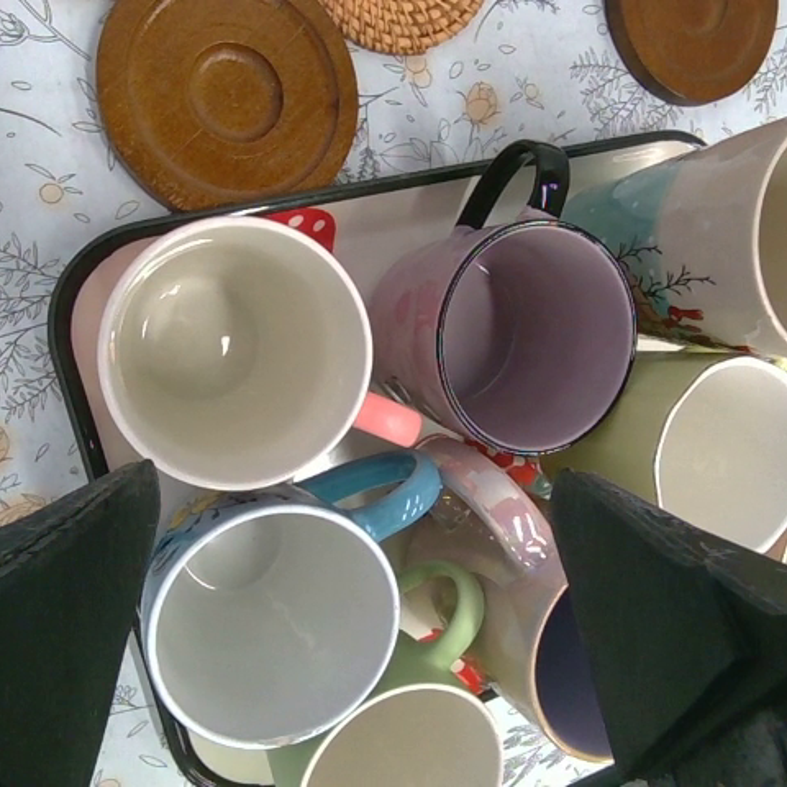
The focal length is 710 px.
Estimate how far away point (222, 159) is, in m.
0.297
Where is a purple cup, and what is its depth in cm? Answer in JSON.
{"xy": [500, 307], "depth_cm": 34.5}
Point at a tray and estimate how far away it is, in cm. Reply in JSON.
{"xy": [391, 213], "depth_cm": 32.7}
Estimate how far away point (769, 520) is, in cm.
28.7
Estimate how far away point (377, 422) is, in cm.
24.4
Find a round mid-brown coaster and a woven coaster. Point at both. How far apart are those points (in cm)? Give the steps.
Round mid-brown coaster: pixel (227, 72), depth ≈ 29.6 cm
Woven coaster: pixel (400, 36), depth ≈ 32.1 cm
Offset across the image ≈ 8.0 cm
Depth offset = 32.1 - 29.6 = 2.5 cm
Distance = √(offset across the image² + depth offset²) = √(8.0² + 2.5²) = 8.4 cm
